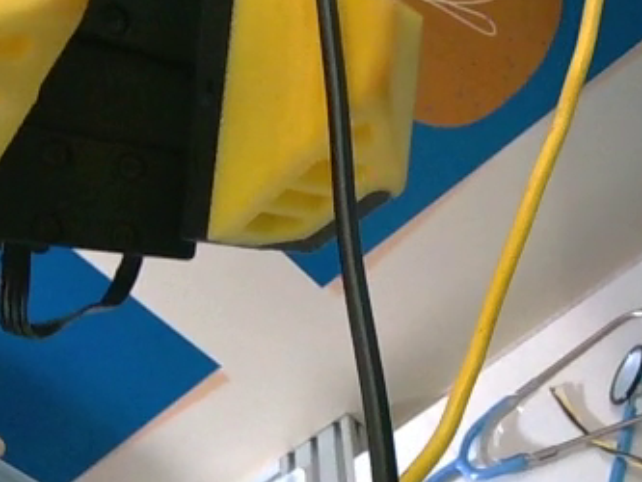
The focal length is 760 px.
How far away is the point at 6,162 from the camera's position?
0.500ft

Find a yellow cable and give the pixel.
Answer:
[523,216]

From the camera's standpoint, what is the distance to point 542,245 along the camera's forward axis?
650 mm

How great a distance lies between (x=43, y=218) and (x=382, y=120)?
7.7 cm

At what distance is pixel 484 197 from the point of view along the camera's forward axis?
626mm

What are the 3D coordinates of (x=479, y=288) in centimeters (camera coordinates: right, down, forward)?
(14.2, 4.2, 66.9)

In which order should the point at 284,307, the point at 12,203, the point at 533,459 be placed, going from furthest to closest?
the point at 284,307
the point at 533,459
the point at 12,203

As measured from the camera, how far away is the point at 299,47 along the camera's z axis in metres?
0.131

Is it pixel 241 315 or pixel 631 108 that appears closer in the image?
pixel 631 108

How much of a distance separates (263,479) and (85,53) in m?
0.660

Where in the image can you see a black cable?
(349,255)

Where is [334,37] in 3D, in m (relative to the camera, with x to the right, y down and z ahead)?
(0.002, -0.030, 0.112)

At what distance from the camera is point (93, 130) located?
6.35 inches

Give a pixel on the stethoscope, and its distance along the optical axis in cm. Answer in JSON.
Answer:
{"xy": [610, 390], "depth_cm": 52.6}

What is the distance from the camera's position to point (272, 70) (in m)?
0.138

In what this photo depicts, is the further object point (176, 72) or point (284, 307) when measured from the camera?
point (284, 307)

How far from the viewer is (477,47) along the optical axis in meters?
0.565

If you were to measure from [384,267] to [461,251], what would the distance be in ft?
0.223

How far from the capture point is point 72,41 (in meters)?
0.161

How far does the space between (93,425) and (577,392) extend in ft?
1.472
